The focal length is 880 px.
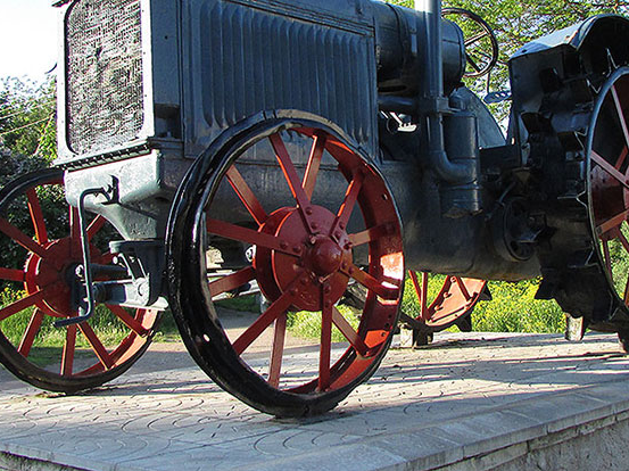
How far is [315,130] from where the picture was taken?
10.1ft

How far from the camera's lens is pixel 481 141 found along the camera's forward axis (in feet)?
16.4

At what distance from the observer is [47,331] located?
13987mm

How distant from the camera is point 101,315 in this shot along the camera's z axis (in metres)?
16.2

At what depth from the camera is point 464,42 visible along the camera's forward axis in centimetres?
462

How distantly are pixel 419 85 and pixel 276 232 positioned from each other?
1.56 meters

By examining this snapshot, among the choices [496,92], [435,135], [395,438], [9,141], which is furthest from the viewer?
[9,141]

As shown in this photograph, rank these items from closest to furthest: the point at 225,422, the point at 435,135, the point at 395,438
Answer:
the point at 395,438, the point at 225,422, the point at 435,135

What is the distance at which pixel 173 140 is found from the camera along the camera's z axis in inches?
126

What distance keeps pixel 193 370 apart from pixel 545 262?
1.99 m

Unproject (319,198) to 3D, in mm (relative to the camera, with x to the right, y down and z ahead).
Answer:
(20, -149, 3529)

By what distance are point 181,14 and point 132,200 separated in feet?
2.31

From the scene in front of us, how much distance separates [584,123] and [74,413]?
8.76 feet

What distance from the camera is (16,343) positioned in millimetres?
13353

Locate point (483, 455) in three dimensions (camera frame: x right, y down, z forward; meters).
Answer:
(0.52, 0.67, 2.71)

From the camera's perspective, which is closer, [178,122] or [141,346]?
[178,122]

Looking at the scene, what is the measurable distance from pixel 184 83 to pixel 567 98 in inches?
88.0

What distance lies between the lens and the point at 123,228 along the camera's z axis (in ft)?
11.0

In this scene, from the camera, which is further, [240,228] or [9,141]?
[9,141]

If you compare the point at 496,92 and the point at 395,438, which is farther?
the point at 496,92

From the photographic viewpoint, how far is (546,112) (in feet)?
14.8

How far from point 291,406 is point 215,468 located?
0.60 meters

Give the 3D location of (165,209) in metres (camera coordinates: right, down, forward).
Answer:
(-0.54, -0.10, 3.29)
